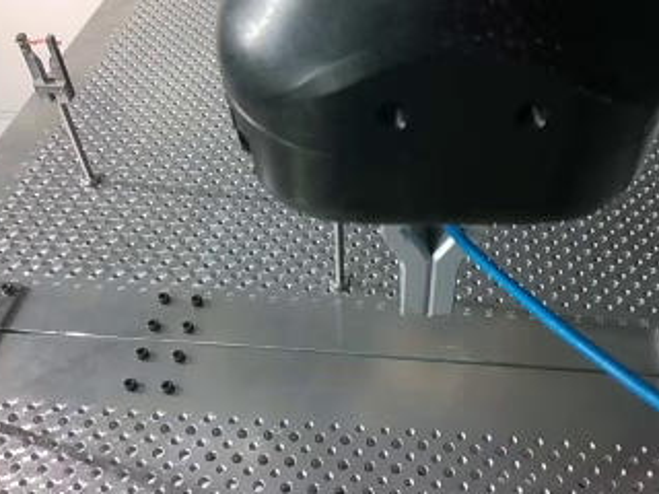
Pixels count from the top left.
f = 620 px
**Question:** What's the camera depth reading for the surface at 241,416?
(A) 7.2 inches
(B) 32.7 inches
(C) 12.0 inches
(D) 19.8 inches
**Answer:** D

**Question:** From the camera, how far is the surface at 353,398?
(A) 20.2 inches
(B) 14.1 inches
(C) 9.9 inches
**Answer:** A

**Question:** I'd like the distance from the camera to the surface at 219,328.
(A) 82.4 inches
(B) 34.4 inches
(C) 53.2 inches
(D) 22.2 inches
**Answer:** D

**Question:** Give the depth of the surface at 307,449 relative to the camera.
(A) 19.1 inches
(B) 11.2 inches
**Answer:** A

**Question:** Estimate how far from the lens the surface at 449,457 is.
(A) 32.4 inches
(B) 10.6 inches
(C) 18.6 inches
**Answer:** C

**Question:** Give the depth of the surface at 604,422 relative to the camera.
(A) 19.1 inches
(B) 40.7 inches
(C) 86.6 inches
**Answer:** A

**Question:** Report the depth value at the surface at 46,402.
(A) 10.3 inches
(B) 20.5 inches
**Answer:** B

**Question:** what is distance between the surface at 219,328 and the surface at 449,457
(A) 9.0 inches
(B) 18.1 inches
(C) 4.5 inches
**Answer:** A

